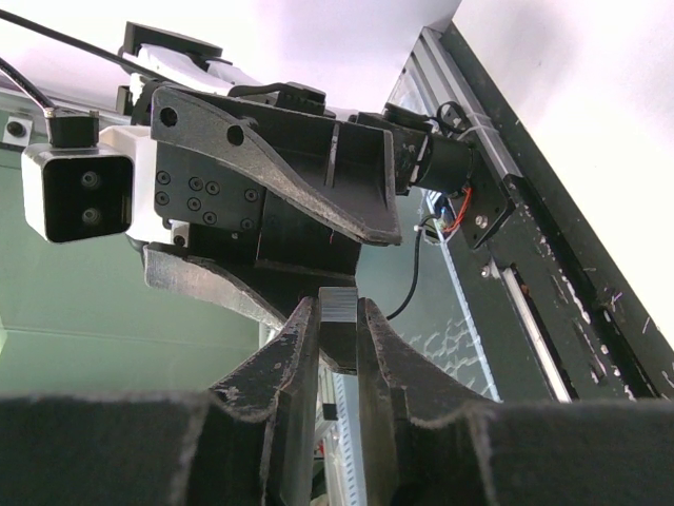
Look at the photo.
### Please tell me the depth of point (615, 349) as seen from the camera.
0.325 m

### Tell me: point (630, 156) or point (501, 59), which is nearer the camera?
Point (630, 156)

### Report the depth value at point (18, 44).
0.696 m

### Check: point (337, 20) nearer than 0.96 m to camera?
Yep

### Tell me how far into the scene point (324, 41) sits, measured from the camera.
0.712 m

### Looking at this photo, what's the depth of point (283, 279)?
0.211 m

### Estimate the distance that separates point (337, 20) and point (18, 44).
0.491 m

